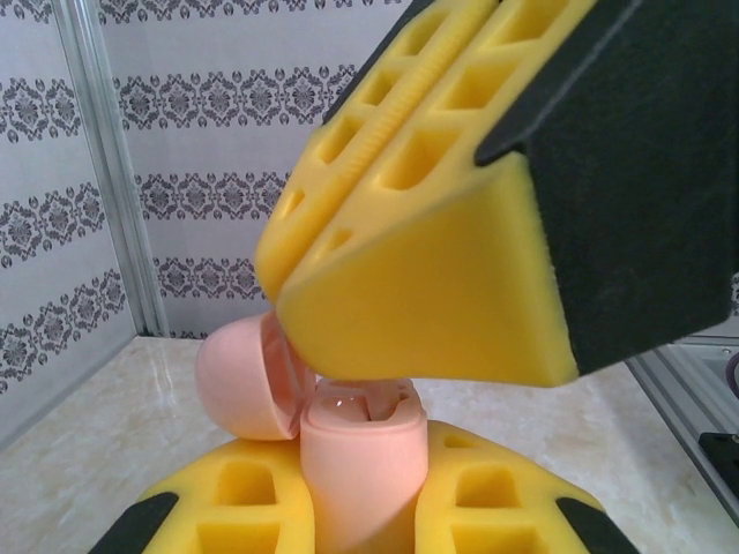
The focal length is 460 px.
In this image, the depth of the lid located at (x=237, y=375) is roughly 6.9 cm.
The pink charging case located at (x=352, y=444) lies at roughly 6.3 cm from the camera.
Ranking the spot at pixel (x=338, y=133) and the spot at pixel (x=501, y=61) by depth, the farther comes out as the spot at pixel (x=338, y=133).
The camera sees the spot at pixel (x=107, y=230) at a depth of 68.4 cm.
The camera sees the spot at pixel (x=86, y=163) at a depth of 63.7 cm.
The spot at pixel (x=86, y=163) and the pink charging case located at (x=352, y=444) are 71.9 cm apart.
The z-distance from the camera to the spot at pixel (x=336, y=207) is 7.3 cm.
The estimated depth of the spot at pixel (x=289, y=365) from the camera is 7.7 cm.
